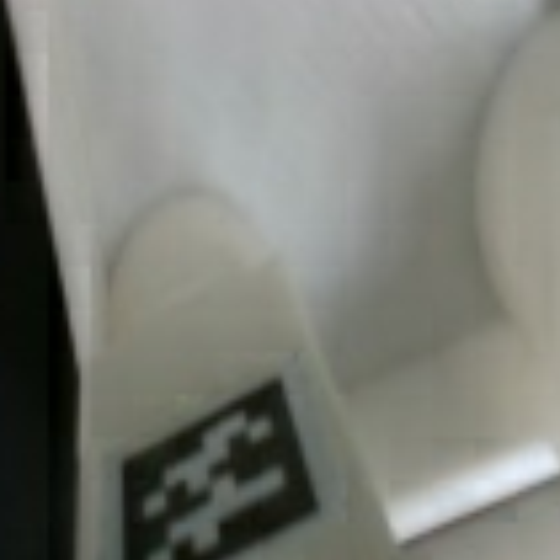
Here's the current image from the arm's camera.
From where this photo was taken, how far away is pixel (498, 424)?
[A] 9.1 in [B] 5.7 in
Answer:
B
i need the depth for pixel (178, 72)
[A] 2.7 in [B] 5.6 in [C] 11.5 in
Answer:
B
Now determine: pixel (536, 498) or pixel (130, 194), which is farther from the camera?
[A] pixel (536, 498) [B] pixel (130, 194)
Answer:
A
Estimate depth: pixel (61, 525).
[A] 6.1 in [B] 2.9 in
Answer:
A
